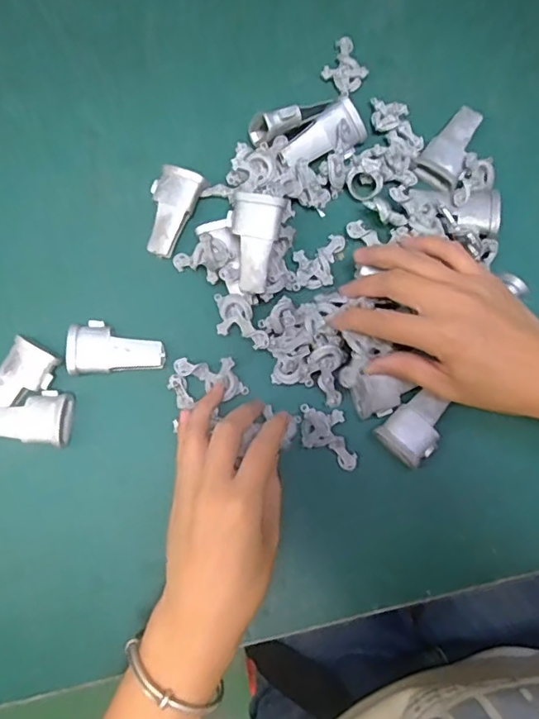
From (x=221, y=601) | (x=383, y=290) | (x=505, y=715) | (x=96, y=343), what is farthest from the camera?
(x=96, y=343)

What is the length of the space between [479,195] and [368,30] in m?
0.17

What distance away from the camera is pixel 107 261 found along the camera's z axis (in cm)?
40.2

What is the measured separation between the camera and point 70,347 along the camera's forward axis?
364 mm

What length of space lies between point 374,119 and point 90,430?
1.010 feet

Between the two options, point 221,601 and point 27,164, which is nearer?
point 221,601

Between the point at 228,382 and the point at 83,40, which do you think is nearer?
the point at 228,382

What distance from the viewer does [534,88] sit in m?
0.41

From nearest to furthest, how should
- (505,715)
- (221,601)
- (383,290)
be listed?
1. (505,715)
2. (221,601)
3. (383,290)

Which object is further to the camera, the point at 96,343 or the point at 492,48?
the point at 492,48

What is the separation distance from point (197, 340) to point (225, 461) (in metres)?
0.11

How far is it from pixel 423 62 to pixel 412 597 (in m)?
0.40

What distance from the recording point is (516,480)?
352mm

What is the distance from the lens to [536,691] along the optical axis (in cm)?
25.4

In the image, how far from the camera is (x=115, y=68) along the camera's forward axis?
425 millimetres

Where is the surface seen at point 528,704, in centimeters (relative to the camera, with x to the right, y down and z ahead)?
(11.8, 15.7, 24.5)

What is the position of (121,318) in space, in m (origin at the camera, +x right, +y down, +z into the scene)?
(-0.109, -0.030, 0.396)

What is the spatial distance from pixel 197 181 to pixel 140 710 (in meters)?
0.33

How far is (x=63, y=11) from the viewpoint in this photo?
1.427ft

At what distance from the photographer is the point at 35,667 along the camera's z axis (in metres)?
0.35

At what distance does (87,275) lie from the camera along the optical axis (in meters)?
0.40

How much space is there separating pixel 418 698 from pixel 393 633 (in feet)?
0.70

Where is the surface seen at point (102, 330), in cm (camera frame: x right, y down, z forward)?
(-11.4, -2.0, 36.9)
